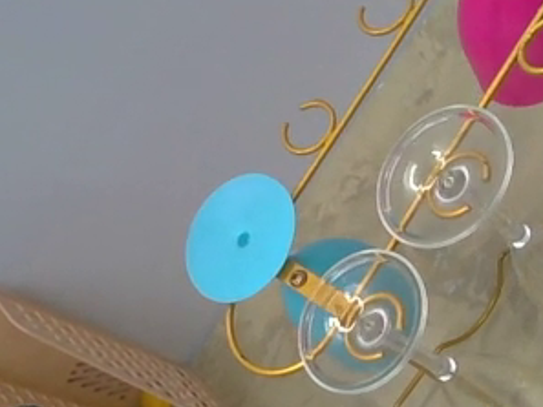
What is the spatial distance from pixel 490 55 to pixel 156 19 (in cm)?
32.7

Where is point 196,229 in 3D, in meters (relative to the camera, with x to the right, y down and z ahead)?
(-0.043, 0.016, 0.418)

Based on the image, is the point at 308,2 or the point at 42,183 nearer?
the point at 42,183

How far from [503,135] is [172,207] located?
0.499 metres

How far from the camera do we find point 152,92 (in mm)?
711

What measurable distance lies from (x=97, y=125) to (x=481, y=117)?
17.56 inches

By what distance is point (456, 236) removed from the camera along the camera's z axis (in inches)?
12.03

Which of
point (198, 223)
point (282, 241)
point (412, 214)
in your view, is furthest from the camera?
point (198, 223)

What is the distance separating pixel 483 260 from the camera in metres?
0.681

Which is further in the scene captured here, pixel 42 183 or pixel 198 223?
pixel 42 183

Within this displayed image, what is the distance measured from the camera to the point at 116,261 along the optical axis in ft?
2.465

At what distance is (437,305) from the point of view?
27.04 inches

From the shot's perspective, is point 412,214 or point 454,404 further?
point 454,404

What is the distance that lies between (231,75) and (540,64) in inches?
13.62

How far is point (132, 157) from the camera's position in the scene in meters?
0.721

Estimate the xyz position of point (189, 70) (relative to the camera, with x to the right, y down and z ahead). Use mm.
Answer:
(-80, -128, 725)

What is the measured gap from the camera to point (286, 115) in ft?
2.668

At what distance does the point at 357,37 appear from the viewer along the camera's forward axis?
32.75 inches

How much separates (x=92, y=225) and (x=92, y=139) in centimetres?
8.8

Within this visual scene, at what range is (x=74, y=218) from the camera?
27.85 inches

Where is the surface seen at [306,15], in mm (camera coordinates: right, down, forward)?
(38, -195, 782)

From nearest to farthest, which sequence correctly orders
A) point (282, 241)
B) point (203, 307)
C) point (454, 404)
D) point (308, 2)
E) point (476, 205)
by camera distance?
point (476, 205), point (282, 241), point (454, 404), point (308, 2), point (203, 307)

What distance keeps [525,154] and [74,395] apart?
1.757ft
